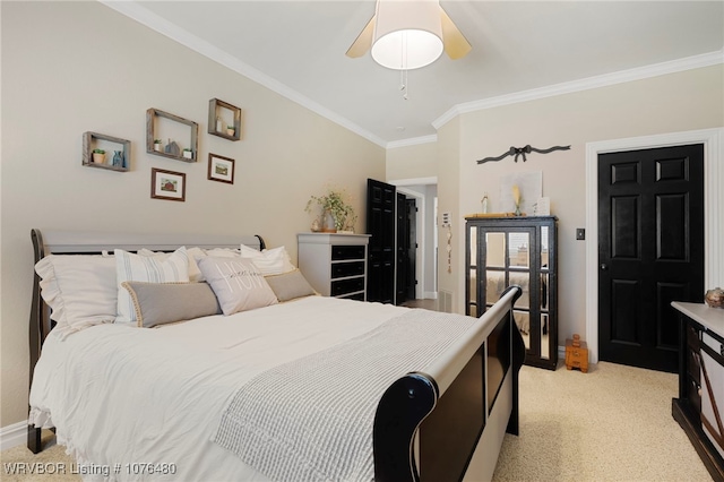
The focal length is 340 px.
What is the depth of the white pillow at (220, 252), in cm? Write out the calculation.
Opposite edges: (205, 252), (239, 253)
Actual size ≈ 26.0 cm
Apparent size = √((239 − 205)² + (253 − 252)²) = 34 px
Distance = focal length × actual size / apparent size = 340 × 26.0 / 34 = 260.0 cm
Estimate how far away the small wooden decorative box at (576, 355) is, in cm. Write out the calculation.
Opposite edges: (576, 334), (576, 370)
Actual size ≈ 33.0 cm
Apparent size = 370 − 334 = 36 px
Distance = focal length × actual size / apparent size = 340 × 33.0 / 36 = 311.7 cm
